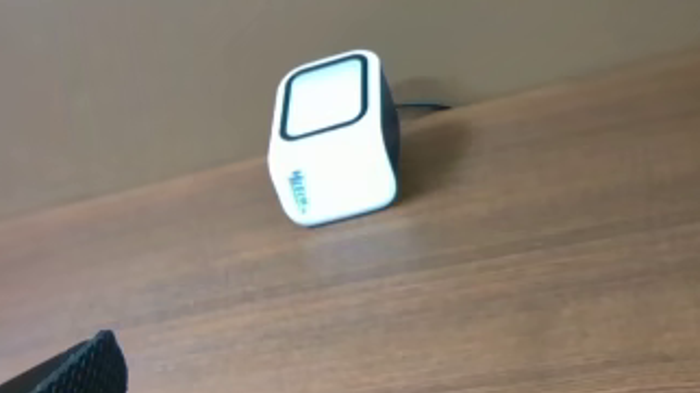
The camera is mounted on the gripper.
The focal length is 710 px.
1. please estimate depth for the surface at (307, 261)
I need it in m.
About 0.508 m.
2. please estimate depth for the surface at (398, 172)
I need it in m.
About 0.533 m.
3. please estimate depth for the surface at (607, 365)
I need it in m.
About 0.325 m.
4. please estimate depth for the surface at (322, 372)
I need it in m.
About 0.405 m.
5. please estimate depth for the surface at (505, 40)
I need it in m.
About 0.584 m.
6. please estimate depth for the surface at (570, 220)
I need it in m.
About 0.428 m.
